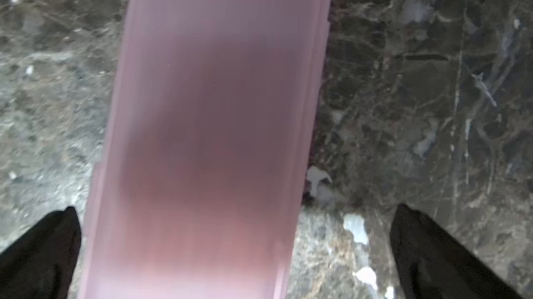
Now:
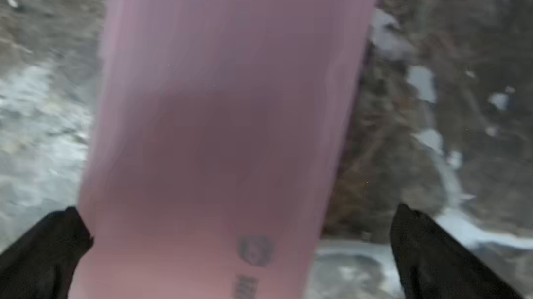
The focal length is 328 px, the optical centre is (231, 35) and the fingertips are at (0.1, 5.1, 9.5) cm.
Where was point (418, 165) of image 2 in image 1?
out of view
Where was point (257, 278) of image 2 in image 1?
out of view
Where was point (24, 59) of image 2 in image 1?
[23, 222]
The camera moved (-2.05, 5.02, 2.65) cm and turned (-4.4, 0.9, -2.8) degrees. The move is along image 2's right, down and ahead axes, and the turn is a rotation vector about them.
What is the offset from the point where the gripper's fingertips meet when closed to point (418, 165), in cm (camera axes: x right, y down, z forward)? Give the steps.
Match in image 1: out of view, so can't triangulate
Depth ≈ 11.6 cm
Right of the camera ≈ 6.7 cm
Down from the camera ≈ 4.3 cm
Offset = (right, down, depth) - fingertips = (6.7, 4.3, 11.6) - (0.1, 5.1, 9.5) = (6.6, -0.8, 2.1) cm
If I closed now, would that point be between the fingertips? no
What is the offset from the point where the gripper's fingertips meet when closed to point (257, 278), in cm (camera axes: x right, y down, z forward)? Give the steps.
Match in image 1: out of view, so can't triangulate
Depth ≈ 11.7 cm
Right of the camera ≈ 0.9 cm
Down from the camera ≈ 8.1 cm
Offset = (right, down, depth) - fingertips = (0.9, 8.1, 11.7) - (0.1, 5.1, 9.5) = (0.8, 3.0, 2.2) cm
If I closed now, would that point be between the fingertips? no
